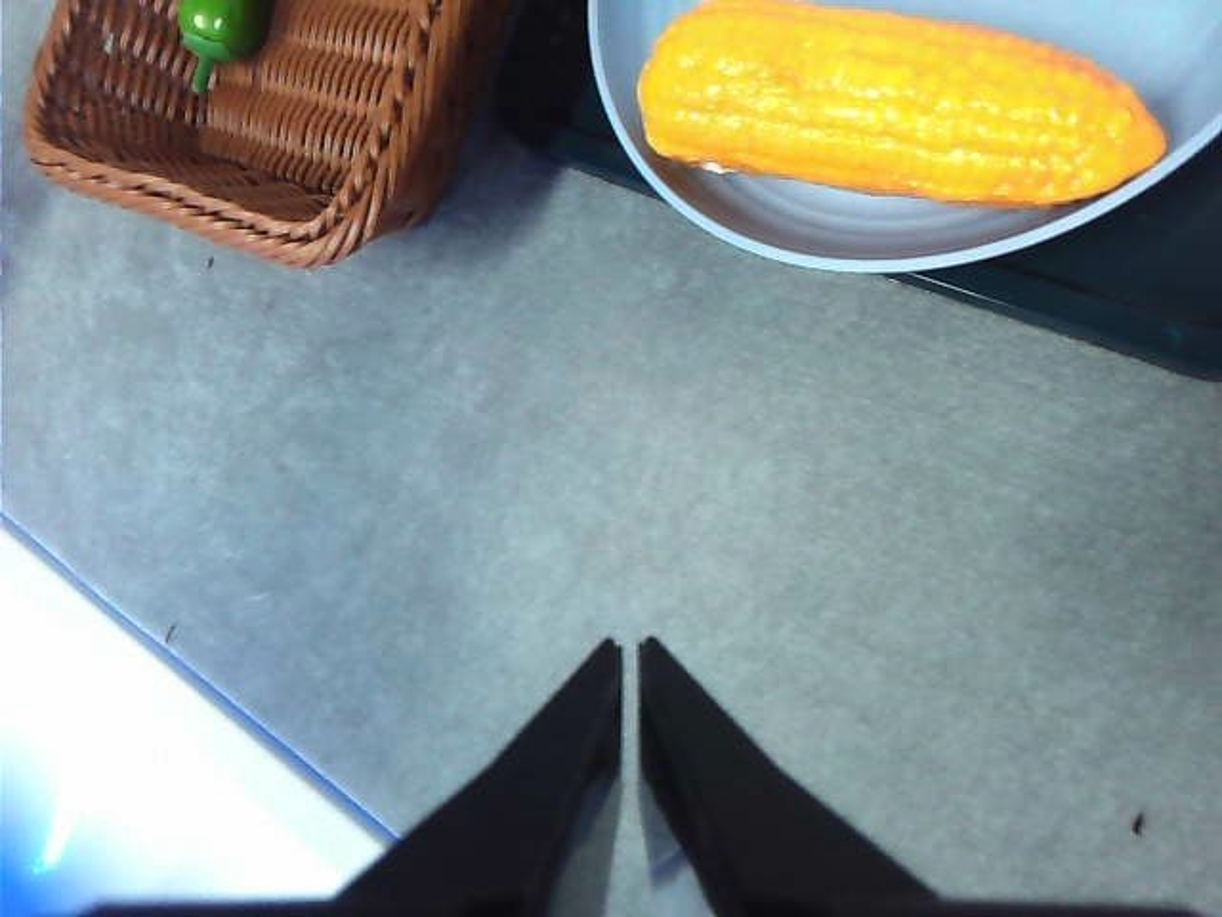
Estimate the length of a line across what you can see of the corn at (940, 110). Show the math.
Actual span ~ 13.0 cm
Edges: (647, 67), (1164, 143)
Apparent span = sqrt((1164 - 647)**2 + (143 - 67)**2) = 523 px
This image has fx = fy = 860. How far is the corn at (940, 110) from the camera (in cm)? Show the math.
Depth = focal length * actual span / apparent span = 860 * 13.0 / 523 = 21.4 cm
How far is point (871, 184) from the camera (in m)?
0.226
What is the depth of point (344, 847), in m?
0.308
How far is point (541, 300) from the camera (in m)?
0.302
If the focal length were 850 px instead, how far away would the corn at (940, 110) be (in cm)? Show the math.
Depth = focal length * actual span / apparent span = 850 * 13.0 / 523 = 21.1 cm
